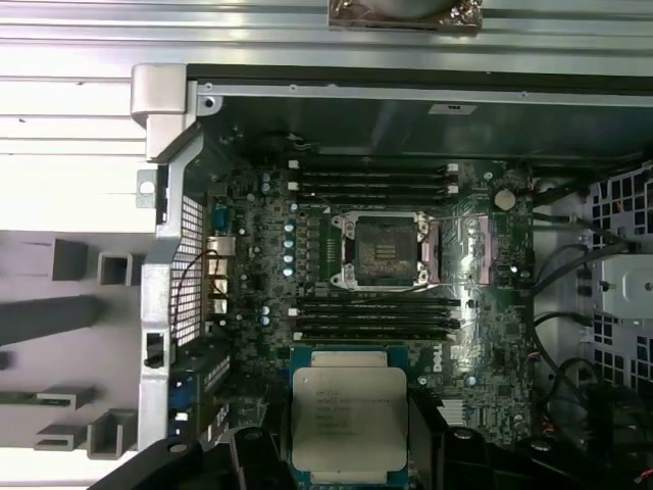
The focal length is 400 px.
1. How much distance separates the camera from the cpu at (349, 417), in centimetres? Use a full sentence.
In this image, the depth of the cpu at (349, 417) is roughly 14.5 centimetres.
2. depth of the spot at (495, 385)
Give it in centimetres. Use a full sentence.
The range from the camera to the spot at (495, 385) is 38.1 centimetres.
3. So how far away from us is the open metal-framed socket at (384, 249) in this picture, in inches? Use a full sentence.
From where the picture was taken, the open metal-framed socket at (384, 249) is about 15.1 inches away.
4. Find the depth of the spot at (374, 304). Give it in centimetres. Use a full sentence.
In this image, the depth of the spot at (374, 304) is roughly 38.2 centimetres.
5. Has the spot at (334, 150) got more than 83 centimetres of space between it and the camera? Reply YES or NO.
NO.
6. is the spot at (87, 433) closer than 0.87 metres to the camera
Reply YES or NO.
YES.
